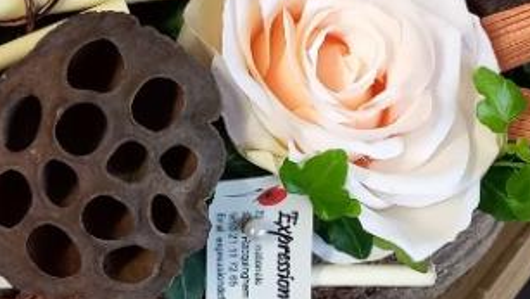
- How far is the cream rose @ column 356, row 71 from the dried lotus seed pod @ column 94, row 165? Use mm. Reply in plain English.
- About 94 mm, straight-line.
